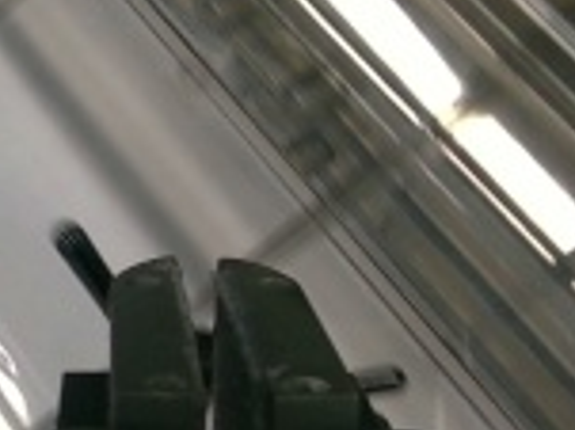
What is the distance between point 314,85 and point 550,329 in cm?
8.2

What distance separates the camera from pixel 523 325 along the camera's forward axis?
205 millimetres

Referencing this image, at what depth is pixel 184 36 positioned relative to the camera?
226mm

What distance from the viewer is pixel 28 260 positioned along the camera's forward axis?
211 mm

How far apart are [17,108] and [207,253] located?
0.07 m

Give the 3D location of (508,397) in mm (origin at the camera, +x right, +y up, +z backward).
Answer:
(50, -43, -201)

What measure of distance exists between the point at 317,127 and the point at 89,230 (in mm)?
64

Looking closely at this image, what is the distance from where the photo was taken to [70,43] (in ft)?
0.74

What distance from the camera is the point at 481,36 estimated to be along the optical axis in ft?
0.73

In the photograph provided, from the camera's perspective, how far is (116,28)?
0.746ft

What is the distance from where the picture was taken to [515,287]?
0.680 ft

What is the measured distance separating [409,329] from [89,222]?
8.5 cm

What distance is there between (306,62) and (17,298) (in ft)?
0.32

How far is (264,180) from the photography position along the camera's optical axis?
0.22 meters

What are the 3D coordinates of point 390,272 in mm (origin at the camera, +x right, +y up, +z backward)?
(24, -14, -209)

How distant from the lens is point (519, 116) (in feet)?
0.71

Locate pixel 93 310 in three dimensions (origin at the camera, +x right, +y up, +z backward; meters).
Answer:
(-0.050, -0.024, -0.208)
